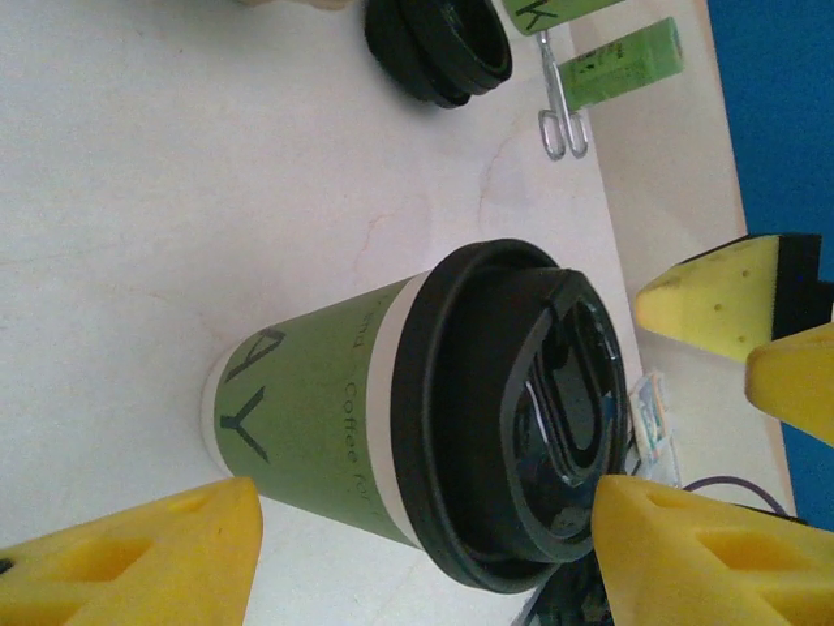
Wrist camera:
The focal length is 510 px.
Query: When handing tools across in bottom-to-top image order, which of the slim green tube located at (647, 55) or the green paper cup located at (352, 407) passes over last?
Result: the slim green tube
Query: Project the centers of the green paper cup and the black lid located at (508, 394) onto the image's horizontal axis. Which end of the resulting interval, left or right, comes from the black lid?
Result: right
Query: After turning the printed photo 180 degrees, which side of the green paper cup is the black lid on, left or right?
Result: left
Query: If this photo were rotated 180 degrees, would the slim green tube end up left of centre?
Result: yes
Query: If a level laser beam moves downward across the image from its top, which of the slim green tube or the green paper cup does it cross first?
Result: the slim green tube
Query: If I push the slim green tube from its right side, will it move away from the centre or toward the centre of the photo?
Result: toward the centre
